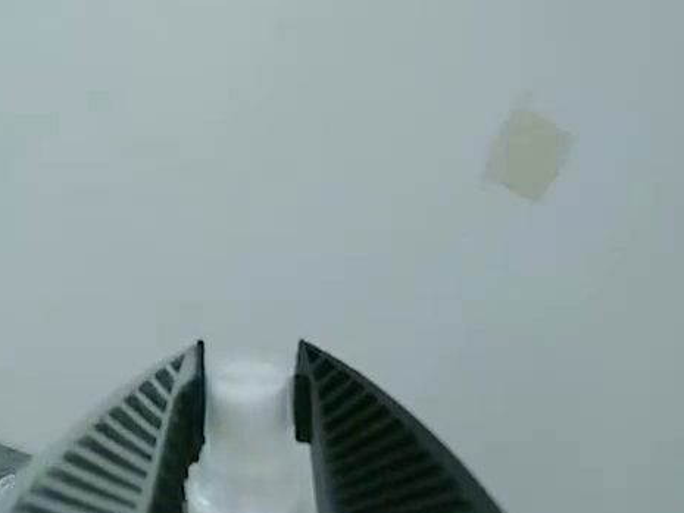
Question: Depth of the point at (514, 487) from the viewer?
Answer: I'd estimate 22.7 in.

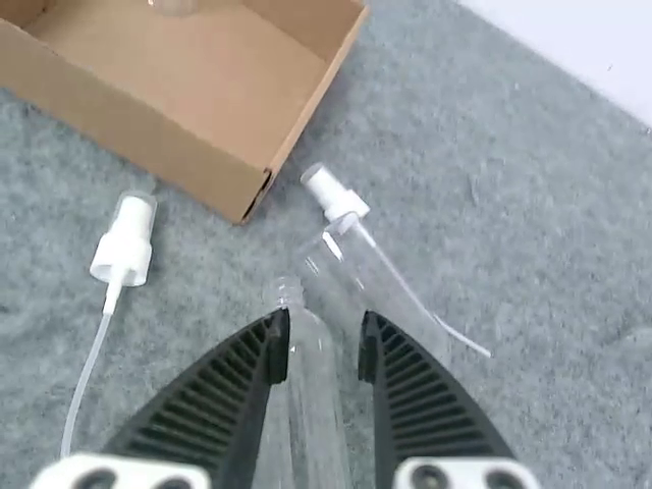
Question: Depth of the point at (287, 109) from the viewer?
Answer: I'd estimate 11.7 in.

